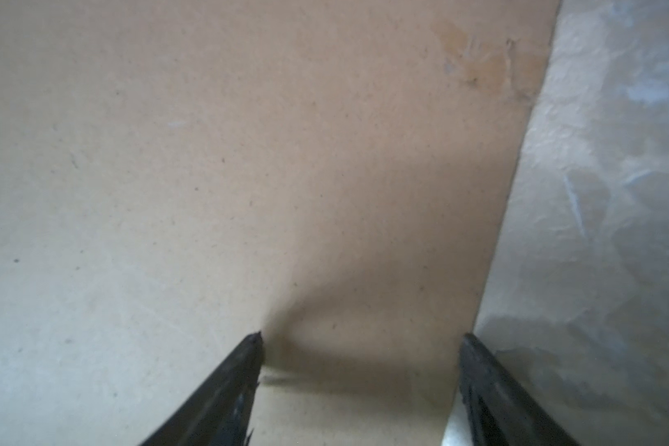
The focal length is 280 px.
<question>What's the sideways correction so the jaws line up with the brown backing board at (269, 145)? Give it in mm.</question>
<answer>Taken left-right from the claw, the brown backing board at (269, 145) is located 32 millimetres left.</answer>
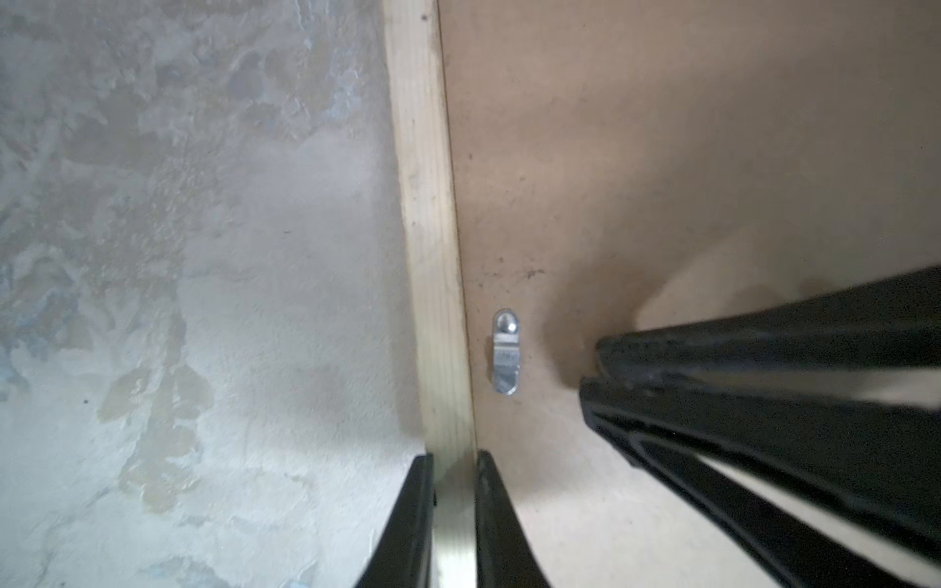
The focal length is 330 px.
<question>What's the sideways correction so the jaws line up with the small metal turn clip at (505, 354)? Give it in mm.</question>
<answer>Taken left-right from the claw, the small metal turn clip at (505, 354) is located 17 millimetres right.</answer>
